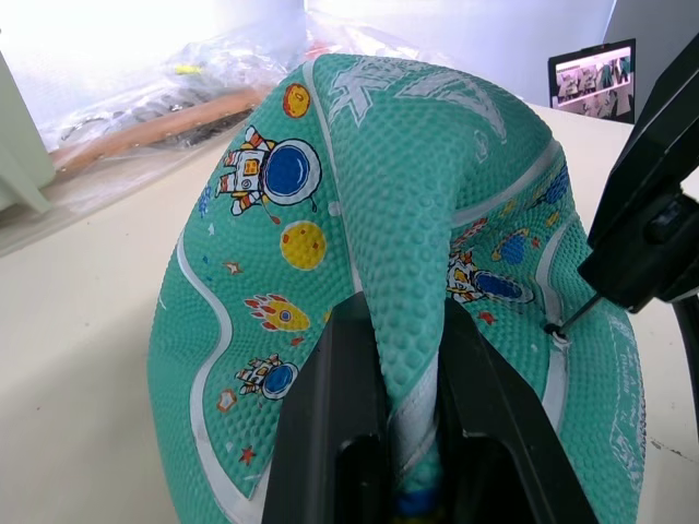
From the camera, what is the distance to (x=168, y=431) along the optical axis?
113mm

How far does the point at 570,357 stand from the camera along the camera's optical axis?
108mm

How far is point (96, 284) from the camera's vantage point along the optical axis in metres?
0.271

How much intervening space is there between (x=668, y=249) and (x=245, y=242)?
102 millimetres

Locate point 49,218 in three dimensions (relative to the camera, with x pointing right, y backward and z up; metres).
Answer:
(-0.228, -0.323, 0.032)

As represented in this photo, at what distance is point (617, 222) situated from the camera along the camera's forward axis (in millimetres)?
96

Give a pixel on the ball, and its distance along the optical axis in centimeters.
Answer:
(360, 163), 8.1 centimeters

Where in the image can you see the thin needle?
(587, 307)

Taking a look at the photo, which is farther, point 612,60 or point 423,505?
point 612,60

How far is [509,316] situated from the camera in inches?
4.47

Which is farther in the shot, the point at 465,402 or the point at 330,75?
the point at 330,75

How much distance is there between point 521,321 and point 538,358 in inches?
0.45

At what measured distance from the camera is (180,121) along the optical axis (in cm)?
42.6

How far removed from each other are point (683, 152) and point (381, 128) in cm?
6.6

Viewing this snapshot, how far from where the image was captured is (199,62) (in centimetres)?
52.4

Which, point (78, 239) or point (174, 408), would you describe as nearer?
point (174, 408)

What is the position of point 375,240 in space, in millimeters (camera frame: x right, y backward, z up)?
(5, -71, 3)

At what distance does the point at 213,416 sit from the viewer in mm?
104

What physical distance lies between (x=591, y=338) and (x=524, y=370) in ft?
0.080
